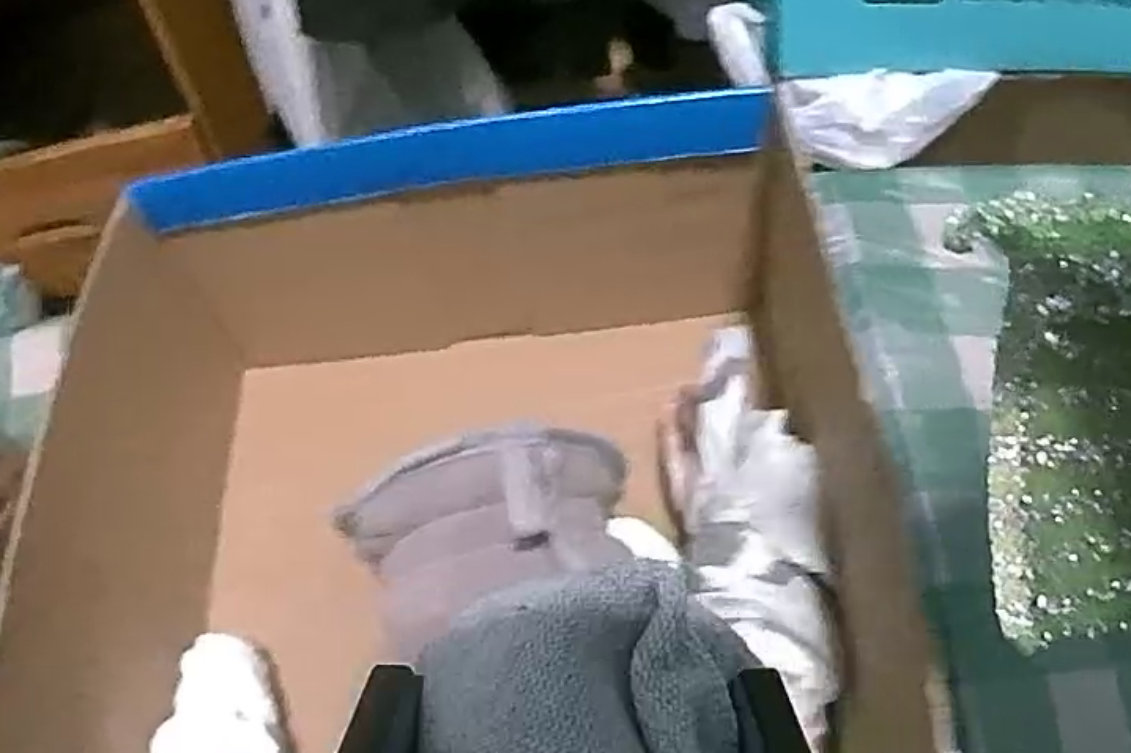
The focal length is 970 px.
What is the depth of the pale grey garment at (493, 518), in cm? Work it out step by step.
True size: about 8.6 cm
Edge pixels: (371, 577), (623, 456)
Size in pixels = sqrt((623 - 371)^2 + (577 - 456)^2) = 280 px
Depth = focal length * true size / size in pixels = 970 * 8.6 / 280 = 29.8 cm
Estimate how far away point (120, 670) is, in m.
0.275
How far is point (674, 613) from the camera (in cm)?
11.1
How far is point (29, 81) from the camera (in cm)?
94.1
